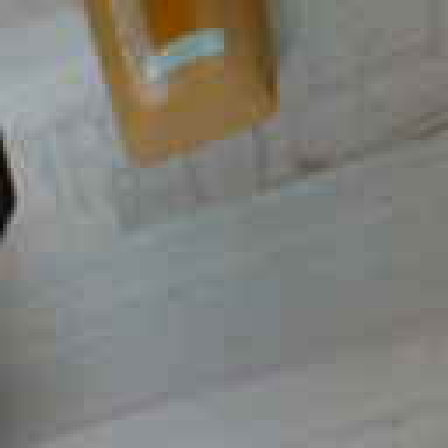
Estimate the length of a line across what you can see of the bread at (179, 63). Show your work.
Physical size ~ 4.2 cm
Edge pixels: (106, 85), (267, 38)
Size in pixels = sqrt((267 - 106)**2 + (85 - 38)**2) = 168 px
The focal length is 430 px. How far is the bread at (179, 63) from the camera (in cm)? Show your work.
Distance = focal length * physical size / size in pixels = 430 * 4.2 / 168 = 10.8 cm
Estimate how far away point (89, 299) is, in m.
0.16
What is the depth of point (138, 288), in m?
0.16
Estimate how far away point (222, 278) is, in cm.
16.3
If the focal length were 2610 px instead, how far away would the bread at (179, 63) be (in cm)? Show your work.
Distance = focal length * physical size / size in pixels = 2610 * 4.2 / 168 = 65.2 cm
